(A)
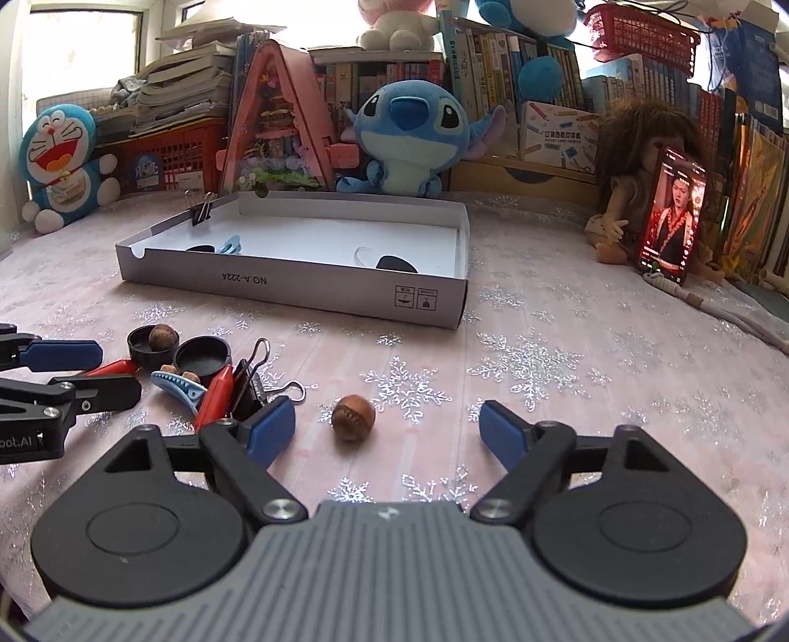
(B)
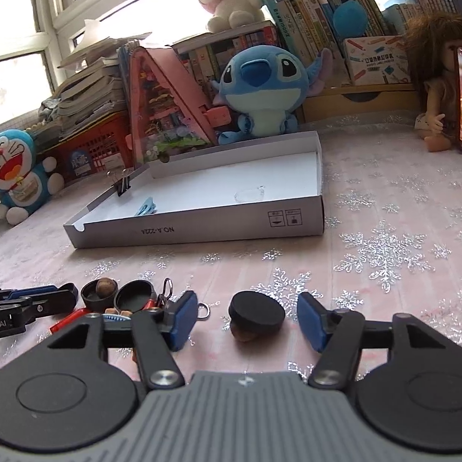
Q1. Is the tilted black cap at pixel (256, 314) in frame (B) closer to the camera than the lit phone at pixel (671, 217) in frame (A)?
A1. yep

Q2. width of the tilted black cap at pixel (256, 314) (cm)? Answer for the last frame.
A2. 3.2 cm

